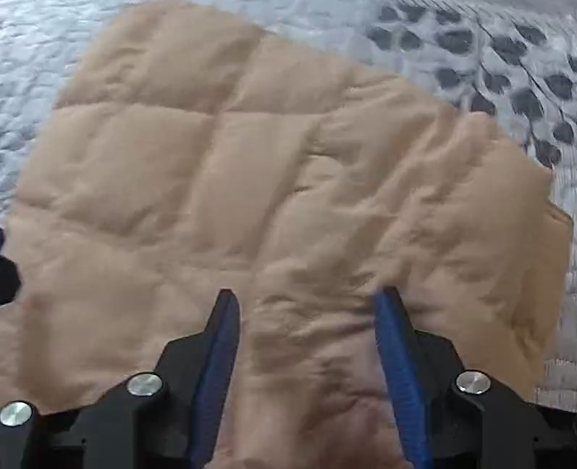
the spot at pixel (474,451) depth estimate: 67 millimeters
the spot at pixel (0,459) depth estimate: 58 millimeters
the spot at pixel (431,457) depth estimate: 68 millimeters
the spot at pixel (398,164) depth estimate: 170 millimeters
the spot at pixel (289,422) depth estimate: 139 millimeters
